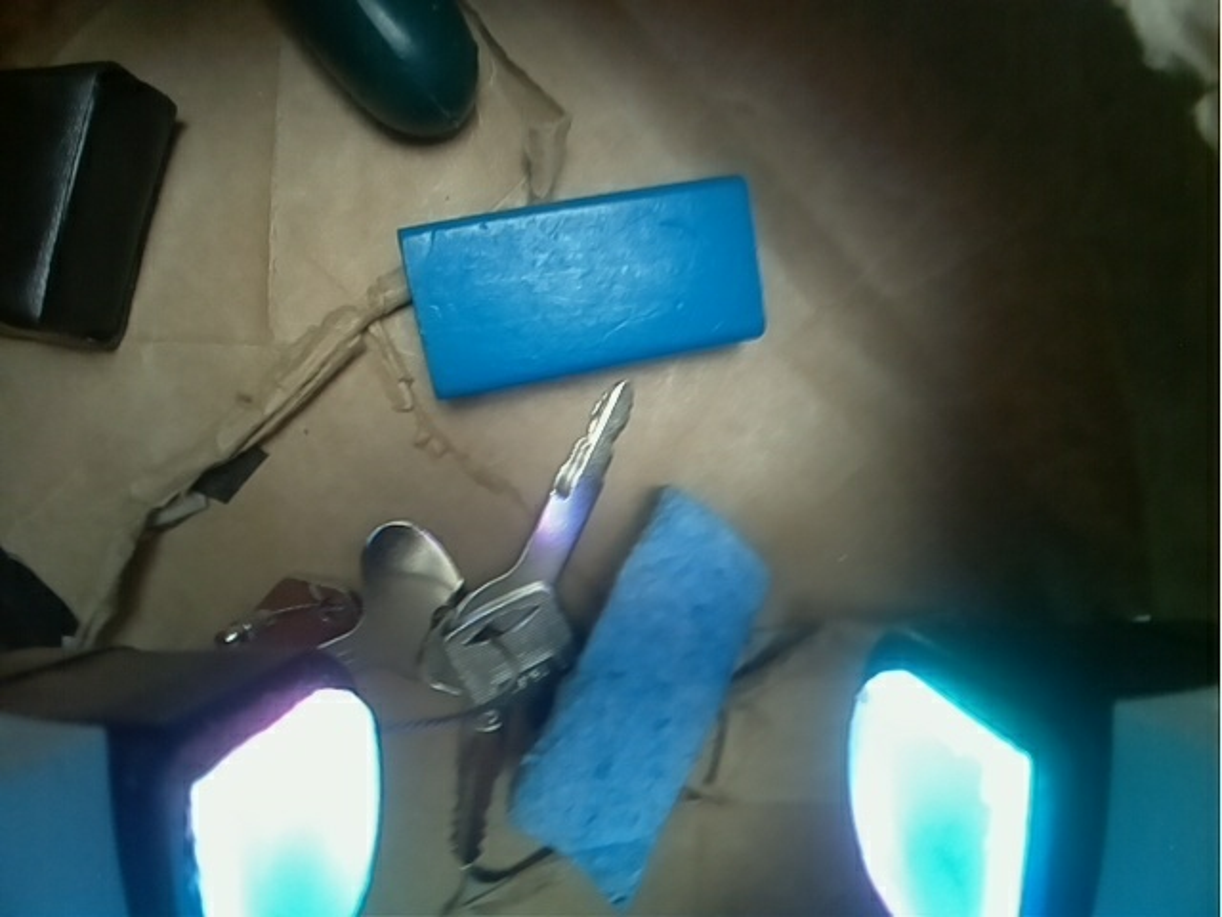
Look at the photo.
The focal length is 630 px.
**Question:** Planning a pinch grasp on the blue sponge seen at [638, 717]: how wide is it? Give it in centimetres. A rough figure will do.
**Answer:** About 3 cm, judging by the image.

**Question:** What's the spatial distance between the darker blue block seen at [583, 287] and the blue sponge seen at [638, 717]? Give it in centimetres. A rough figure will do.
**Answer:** About 8 cm, straight-line.

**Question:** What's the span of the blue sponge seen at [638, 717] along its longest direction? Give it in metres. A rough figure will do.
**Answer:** Roughly 0.06 m at its longest.

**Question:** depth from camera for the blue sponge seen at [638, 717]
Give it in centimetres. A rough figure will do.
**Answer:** Its depth is about 11 cm.

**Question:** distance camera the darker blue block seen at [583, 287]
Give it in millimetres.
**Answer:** Depth: 109 mm.

